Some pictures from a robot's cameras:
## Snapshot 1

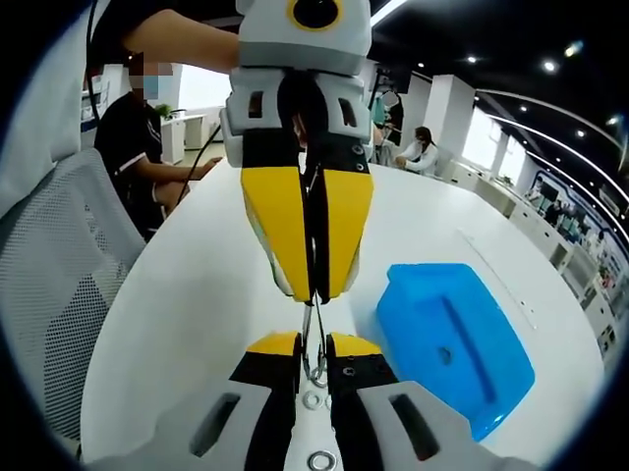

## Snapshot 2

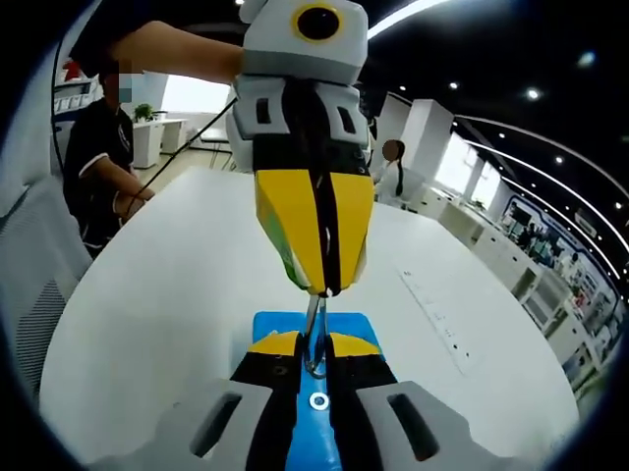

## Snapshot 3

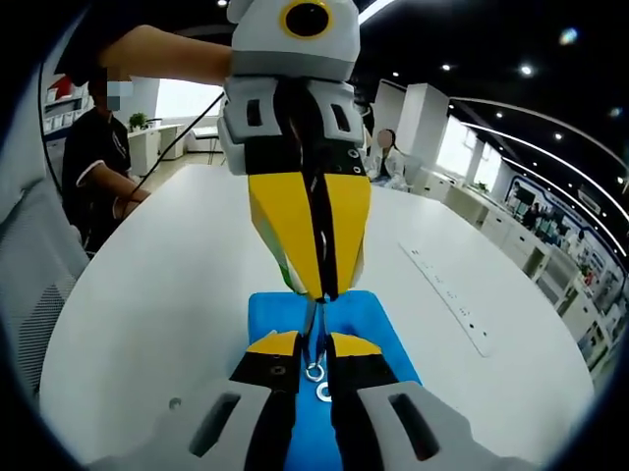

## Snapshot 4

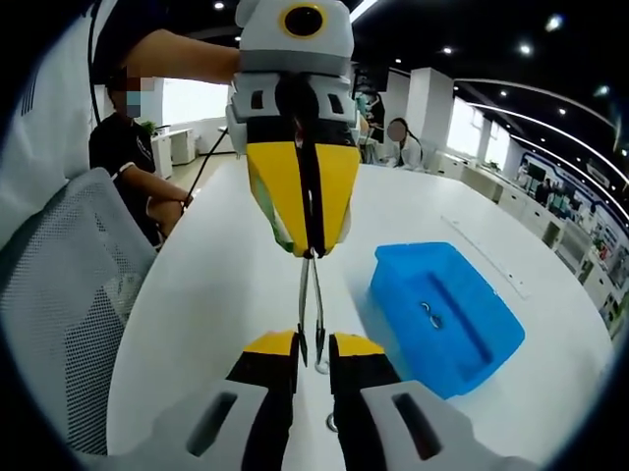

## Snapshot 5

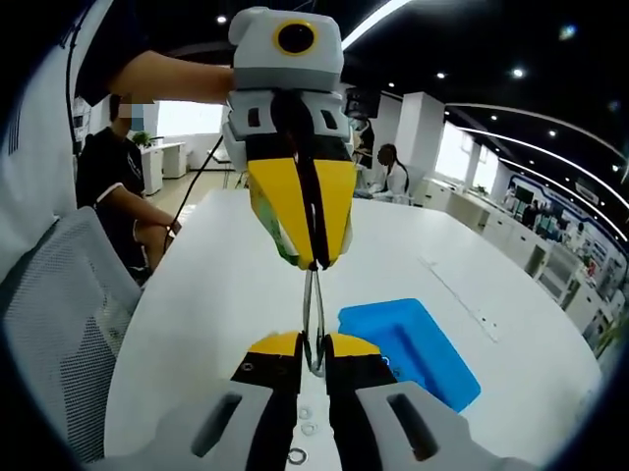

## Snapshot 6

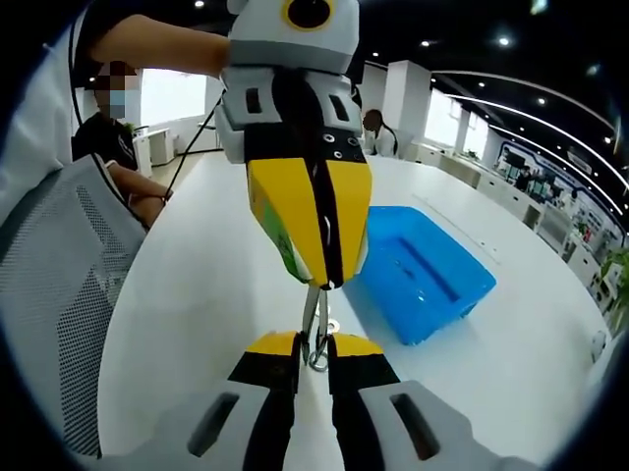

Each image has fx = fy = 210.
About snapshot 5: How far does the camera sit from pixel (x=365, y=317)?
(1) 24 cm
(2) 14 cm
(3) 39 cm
1
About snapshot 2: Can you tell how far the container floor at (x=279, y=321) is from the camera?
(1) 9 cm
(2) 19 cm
2
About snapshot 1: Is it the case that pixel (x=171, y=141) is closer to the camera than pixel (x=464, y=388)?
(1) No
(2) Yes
1
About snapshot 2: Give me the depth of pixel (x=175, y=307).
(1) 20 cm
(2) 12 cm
1
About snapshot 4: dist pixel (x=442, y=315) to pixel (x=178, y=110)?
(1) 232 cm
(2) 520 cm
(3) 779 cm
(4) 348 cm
2
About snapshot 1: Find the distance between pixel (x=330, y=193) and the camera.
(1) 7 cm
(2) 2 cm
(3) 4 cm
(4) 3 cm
1
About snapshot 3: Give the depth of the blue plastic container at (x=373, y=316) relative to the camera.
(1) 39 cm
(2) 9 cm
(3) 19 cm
3
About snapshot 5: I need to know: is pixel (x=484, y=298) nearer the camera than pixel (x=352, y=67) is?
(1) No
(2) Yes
2
